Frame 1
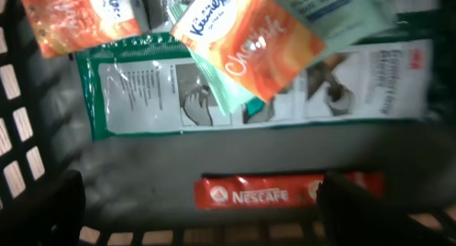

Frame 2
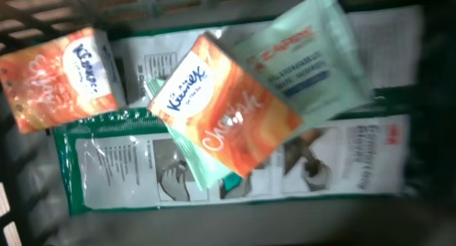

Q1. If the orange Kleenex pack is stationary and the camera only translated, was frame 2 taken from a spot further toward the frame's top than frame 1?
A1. Yes

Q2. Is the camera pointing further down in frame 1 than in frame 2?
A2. Yes

